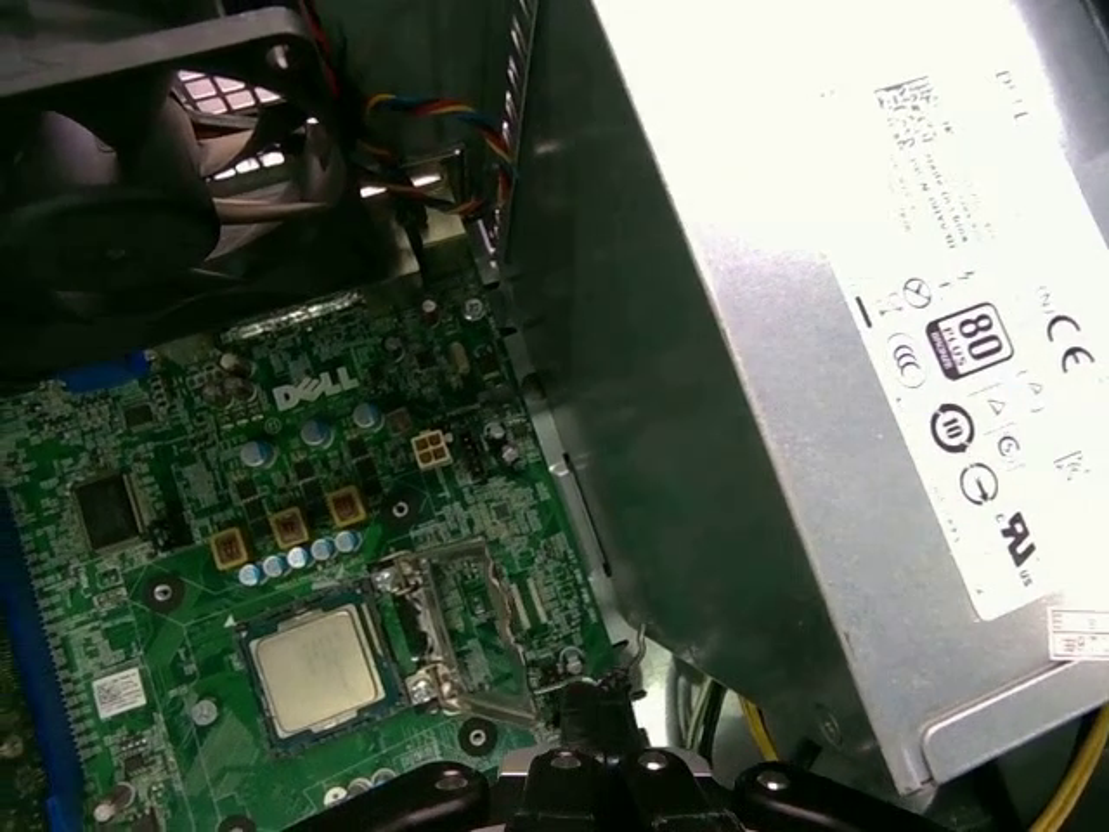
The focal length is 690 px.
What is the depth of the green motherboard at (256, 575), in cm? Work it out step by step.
Actual size ≈ 15.9 cm
Endpoints: (48, 633), (557, 493)
Size in the image = √((557 - 48)² + (633 - 493)²) = 528 px
Depth = focal length × actual size / size in the image = 690 × 15.9 / 528 = 20.8 cm
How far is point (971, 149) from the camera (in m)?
0.101
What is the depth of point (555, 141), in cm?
13.5
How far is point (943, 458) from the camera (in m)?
0.093
